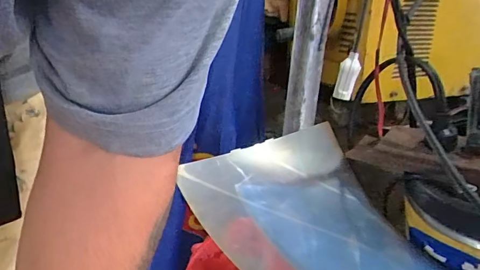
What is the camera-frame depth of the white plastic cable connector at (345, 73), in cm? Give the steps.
Edges: (354, 52), (342, 100)
Physical span across the view ≈ 4.8 cm
Apparent span = sqrt((354 - 342)^2 + (100 - 52)^2) = 49 px
Focal length ≈ 390 px
Depth = focal length * physical span / apparent span = 390 * 4.8 / 49 = 38.2 cm
